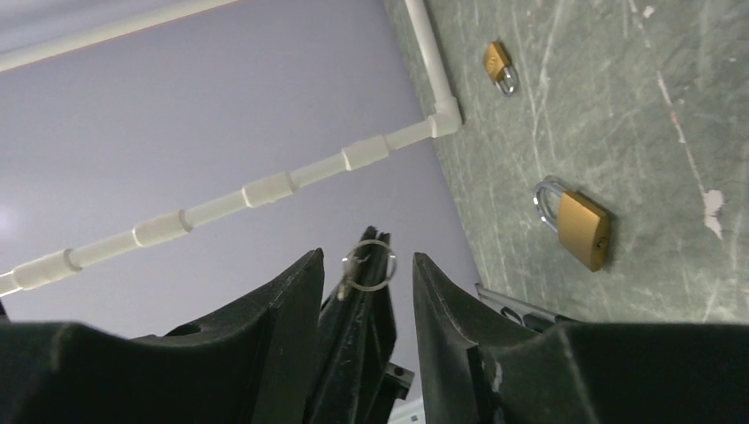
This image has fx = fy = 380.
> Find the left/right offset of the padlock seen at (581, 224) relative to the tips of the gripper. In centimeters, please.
Right: 19.0 cm
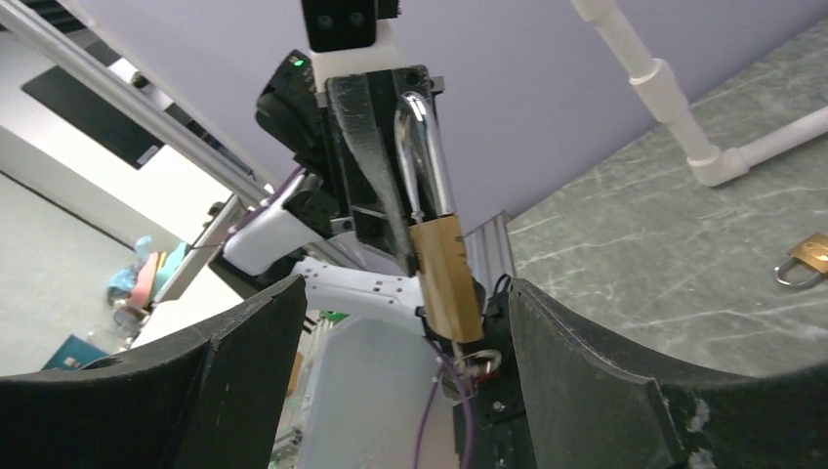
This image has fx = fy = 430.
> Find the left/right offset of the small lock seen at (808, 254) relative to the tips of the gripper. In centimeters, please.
Right: 36.4 cm
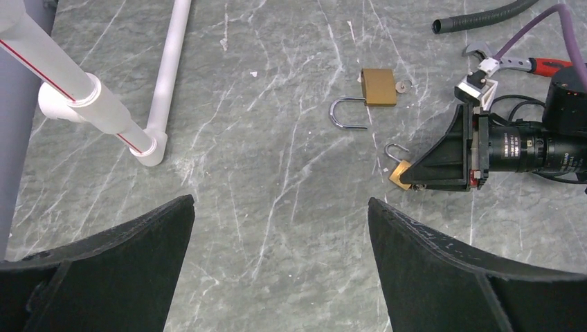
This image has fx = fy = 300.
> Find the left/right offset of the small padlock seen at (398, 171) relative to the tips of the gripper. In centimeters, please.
Right: 16.0 cm
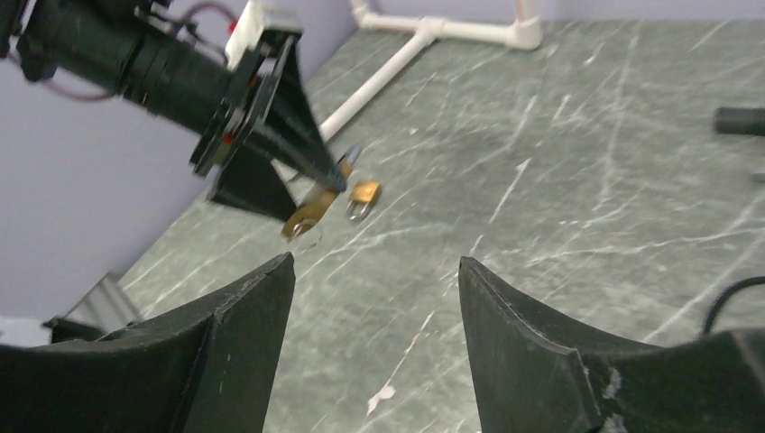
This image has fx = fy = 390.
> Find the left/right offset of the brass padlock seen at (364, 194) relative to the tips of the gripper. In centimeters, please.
Left: 2.8 cm
